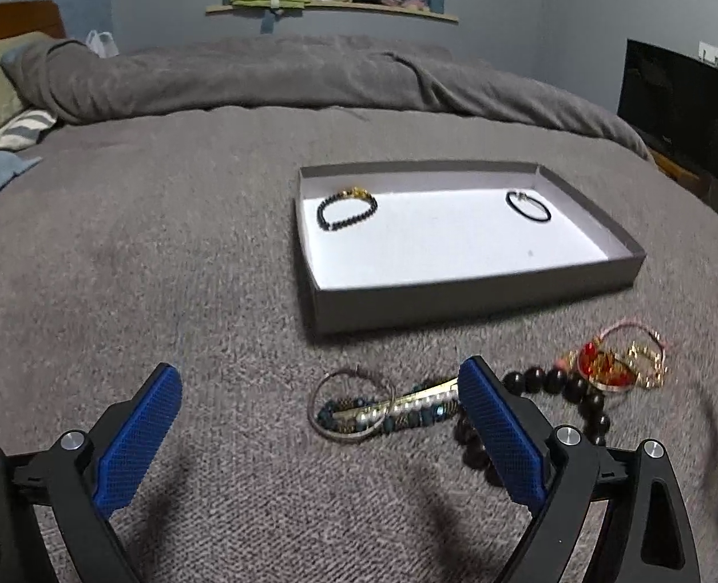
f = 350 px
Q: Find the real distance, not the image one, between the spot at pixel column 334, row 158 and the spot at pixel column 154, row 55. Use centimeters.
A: approx. 93.1 cm
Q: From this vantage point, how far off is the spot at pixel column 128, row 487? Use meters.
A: approx. 0.060 m
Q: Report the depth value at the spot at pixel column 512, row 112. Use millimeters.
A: approx. 695 mm
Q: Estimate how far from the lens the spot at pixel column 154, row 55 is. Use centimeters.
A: approx. 80.5 cm
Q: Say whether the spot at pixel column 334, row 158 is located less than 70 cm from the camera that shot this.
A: yes
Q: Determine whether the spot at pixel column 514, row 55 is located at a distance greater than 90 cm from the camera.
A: yes
